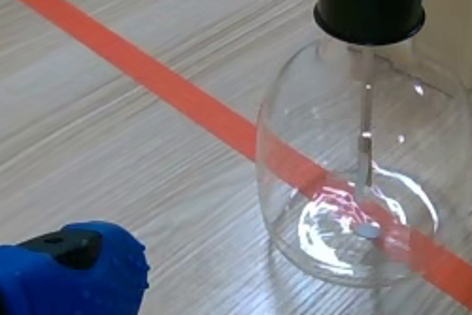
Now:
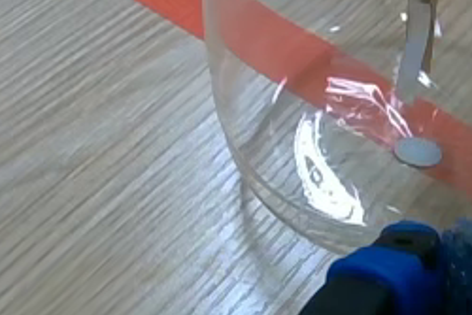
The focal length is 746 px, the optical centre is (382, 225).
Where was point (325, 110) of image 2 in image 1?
[319, 205]
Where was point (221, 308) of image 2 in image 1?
[253, 303]
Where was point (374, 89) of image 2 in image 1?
[346, 195]
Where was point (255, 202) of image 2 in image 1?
[276, 251]
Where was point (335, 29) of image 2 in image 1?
[328, 161]
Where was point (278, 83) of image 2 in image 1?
[294, 189]
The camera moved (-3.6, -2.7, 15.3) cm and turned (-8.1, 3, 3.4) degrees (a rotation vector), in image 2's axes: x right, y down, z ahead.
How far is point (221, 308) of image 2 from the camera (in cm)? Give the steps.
In image 1: (253, 303)
Lens distortion: small
Corrected for the turn = (253, 303) rotated by (8.1, -3, -3.4) degrees = (215, 206)
Shift in y = 206 - 308 = -102 px
Pixels from centre = 206 - 225 = -19 px
Depth = (focal length * move down - pixels from centre * move ahead) / shift = (746 * (-2.7) - (-19) * 15.3) / (-102) = (-2014.2 - (-290.7)) / (-102) = -1723.5 / (-102) = 16.9 cm
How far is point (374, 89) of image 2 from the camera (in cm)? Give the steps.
In image 1: (346, 195)
Lens distortion: small
Corrected for the turn = (346, 195) rotated by (8.1, -3, -3.4) degrees = (301, 91)
Shift in x = 301 - 374 = -73 px
Pixels from centre = 301 - 382 = -81 px
Depth = (focal length * move right - pixels from centre * move ahead) / shift = (746 * (-3.6) - (-81) * 15.3) / (-73) = (-2685.6 - (-1239.3)) / (-73) = -1446.3 / (-73) = 19.8 cm
